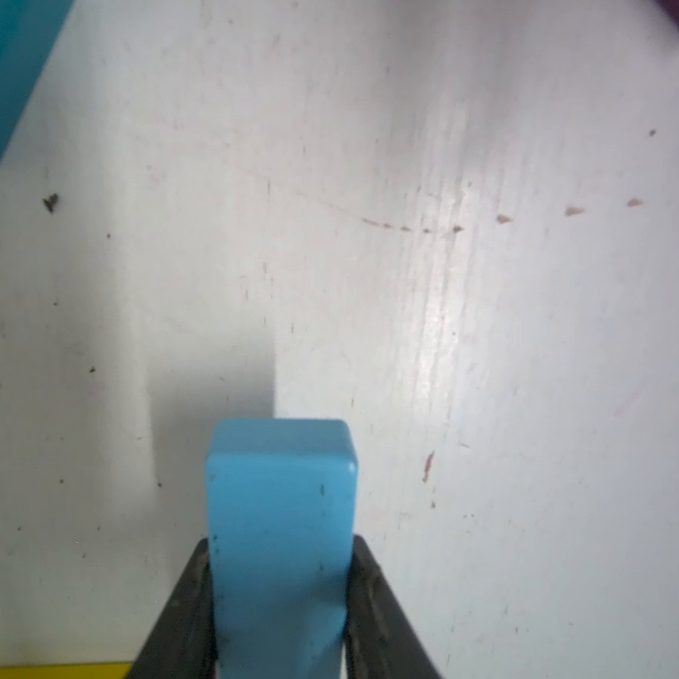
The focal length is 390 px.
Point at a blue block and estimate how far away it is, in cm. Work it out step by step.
Location: (280, 468)
Edges: (210, 553), (351, 553)
Size in pixels = 351 - 210 = 141 px
Real size ≈ 2.8 cm
Depth = focal length × real size / size in pixels = 390 × 2.8 / 141 = 7.7 cm
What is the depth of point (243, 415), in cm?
11.5
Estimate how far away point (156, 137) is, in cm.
9.4
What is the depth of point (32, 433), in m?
0.115
